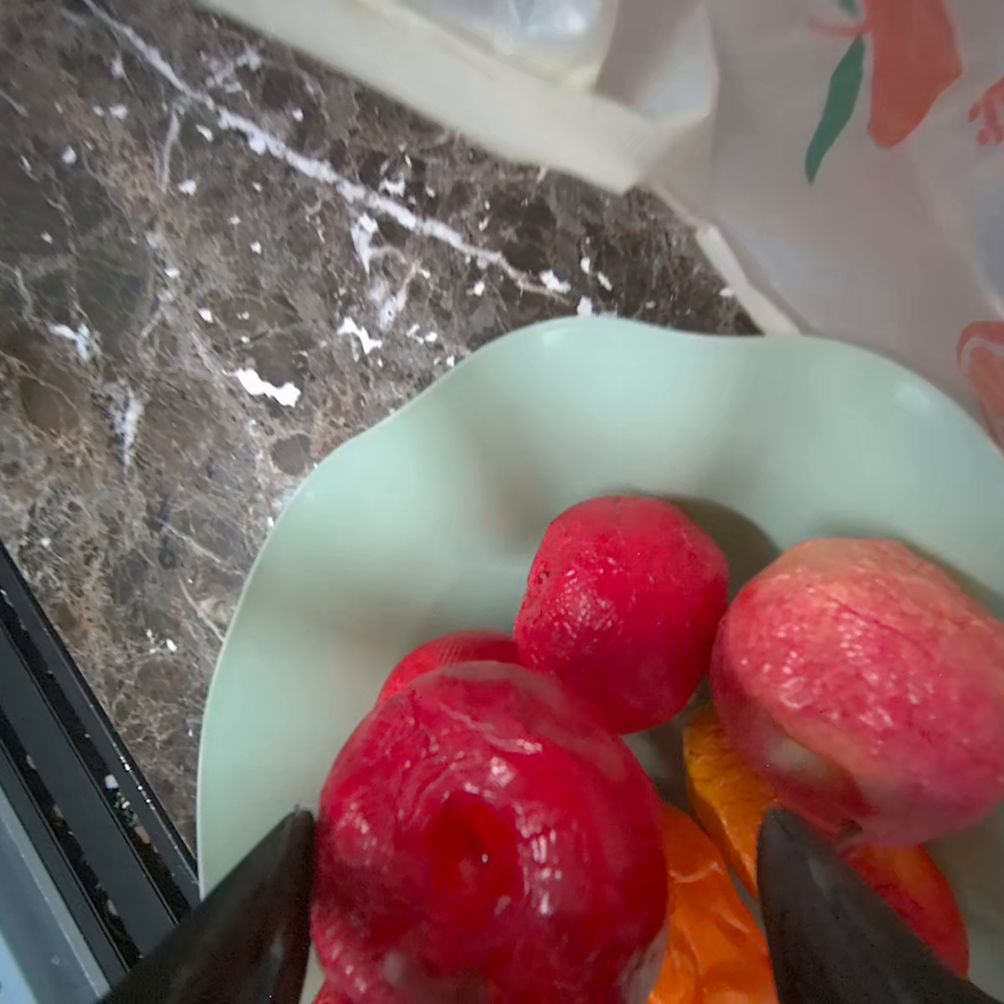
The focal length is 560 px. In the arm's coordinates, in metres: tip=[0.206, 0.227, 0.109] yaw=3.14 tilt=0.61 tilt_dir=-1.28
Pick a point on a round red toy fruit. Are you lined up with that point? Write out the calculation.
Round red toy fruit: pixel (873, 699)
Where the gripper would land if it went straight down: (537, 835)
Offset right in the picture ≈ 0.058 m
Offset up in the picture ≈ 0.020 m
Picture right, in the arm's axes = (cos(yaw), sin(yaw)) = (cos(3.14), sin(3.14)) = (-1.000, 0.002)
Picture up, in the arm's axes = (-sin(yaw), cos(yaw)) = (-0.002, -1.000)
Move = offset right · picture right + offset up · picture up = 0.058 · (-1.000, 0.002) + 0.020 · (-0.002, -1.000) = (-0.058, -0.020) m
Goal = tip + move = (0.206, 0.227) + (-0.058, -0.020) = (0.148, 0.207) m
Distance to move = √((-0.058)² + (-0.020)²) = 0.061 m
Lined up (within 0.02 m)? 0.061 ≥ 0.02, so no
